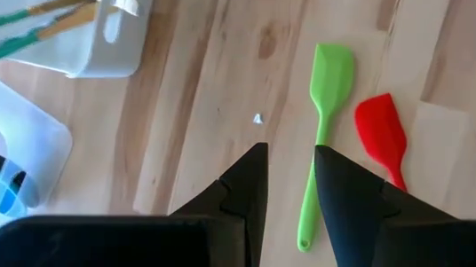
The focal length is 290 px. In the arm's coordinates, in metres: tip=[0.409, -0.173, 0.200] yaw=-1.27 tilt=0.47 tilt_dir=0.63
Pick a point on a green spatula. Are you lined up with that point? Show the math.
Green spatula: pixel (325, 121)
Where the gripper would land: (302, 145)
Gap right in the picture ~ 0.022 m
Gap up in the picture ~ 0.024 m
Picture right, in the arm's axes = (cos(yaw), sin(yaw)) = (cos(-1.27), sin(-1.27)) = (0.296, -0.955)
Picture up, in the arm's axes = (-sin(yaw), cos(yaw)) = (0.955, 0.296)
Move = gap right * picture right + gap up * picture up = 0.022 * (0.296, -0.955) + 0.024 * (0.955, 0.296) = (0.029, -0.014) m
New position = tip + move = (0.409, -0.173) + (0.029, -0.014) = (0.438, -0.187) m
Distance to move = sqrt(0.029**2 + (-0.014)**2) = 0.032 m
Lined up (within 0.02 m)? 0.032 >= 0.02, so no
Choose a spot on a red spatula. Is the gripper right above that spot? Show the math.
Red spatula: pixel (382, 136)
Where the gripper would land: (302, 145)
Gap right in the picture ~ 0.074 m
Gap up in the picture ~ 0.009 m
Picture right, in the arm's axes = (cos(yaw), sin(yaw)) = (cos(-1.27), sin(-1.27)) = (0.296, -0.955)
Picture up, in the arm's axes = (-sin(yaw), cos(yaw)) = (0.955, 0.296)
Move = gap right * picture right + gap up * picture up = 0.074 * (0.296, -0.955) + 0.009 * (0.955, 0.296) = (0.030, -0.068) m
New position = tip + move = (0.409, -0.173) + (0.030, -0.068) = (0.439, -0.241) m
Distance to move = sqrt(0.030**2 + (-0.068)**2) = 0.074 m
Lined up (within 0.02 m)? 0.074 >= 0.02, so no
